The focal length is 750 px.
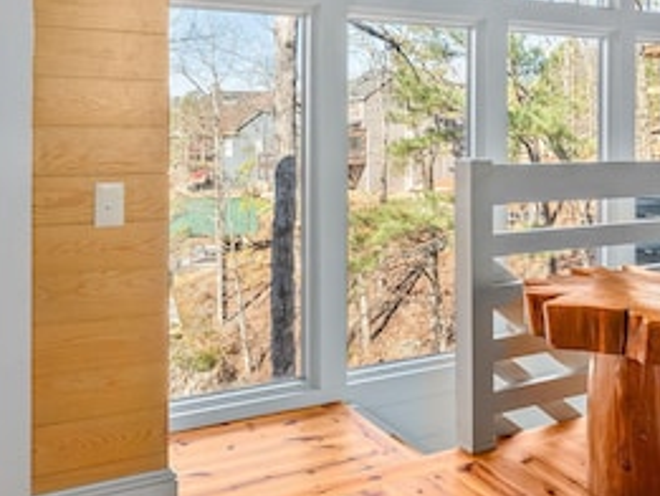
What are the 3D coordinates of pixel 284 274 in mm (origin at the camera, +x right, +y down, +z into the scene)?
(-194, 101, 3352)

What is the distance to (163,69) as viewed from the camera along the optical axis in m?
2.03

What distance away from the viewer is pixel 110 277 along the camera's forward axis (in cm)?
202

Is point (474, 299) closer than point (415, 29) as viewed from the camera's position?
Yes

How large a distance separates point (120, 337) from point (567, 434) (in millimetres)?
1718

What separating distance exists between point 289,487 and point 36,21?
163 cm

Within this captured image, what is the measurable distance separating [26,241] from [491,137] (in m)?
2.39

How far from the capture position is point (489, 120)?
3.63m

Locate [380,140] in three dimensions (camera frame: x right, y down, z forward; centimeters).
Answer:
(24, -51, 346)

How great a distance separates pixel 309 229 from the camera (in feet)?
10.9

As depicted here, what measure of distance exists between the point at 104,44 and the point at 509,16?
2334 millimetres

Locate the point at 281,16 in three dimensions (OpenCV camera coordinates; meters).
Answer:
(-0.21, -1.02, 3.19)

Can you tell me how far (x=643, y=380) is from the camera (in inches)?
88.9

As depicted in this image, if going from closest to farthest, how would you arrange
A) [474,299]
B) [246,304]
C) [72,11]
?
[72,11], [474,299], [246,304]

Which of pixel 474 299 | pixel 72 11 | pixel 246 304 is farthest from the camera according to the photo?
pixel 246 304

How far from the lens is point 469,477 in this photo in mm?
2551

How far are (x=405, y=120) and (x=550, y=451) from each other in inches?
62.4

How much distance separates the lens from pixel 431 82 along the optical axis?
3.55 metres

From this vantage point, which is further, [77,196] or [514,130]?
[514,130]

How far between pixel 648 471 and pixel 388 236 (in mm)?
1609

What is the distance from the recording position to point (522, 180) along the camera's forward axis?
267 cm

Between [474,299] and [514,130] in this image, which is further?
[514,130]

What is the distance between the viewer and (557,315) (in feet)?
6.79
